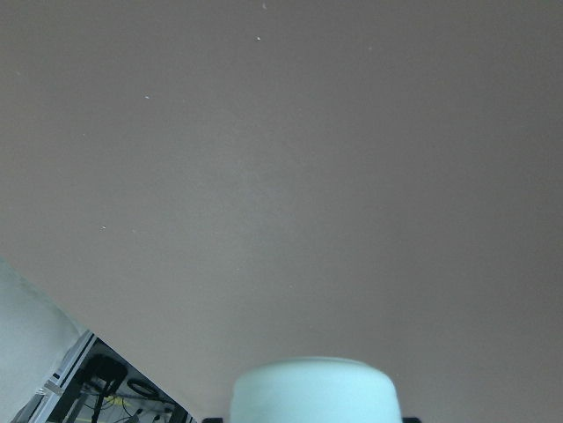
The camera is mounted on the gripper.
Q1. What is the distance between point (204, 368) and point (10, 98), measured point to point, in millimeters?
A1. Best guess: 492 millimeters.

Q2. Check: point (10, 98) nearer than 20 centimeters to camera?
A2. No.

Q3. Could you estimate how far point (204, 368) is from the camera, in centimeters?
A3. Depth: 67.6 centimeters.

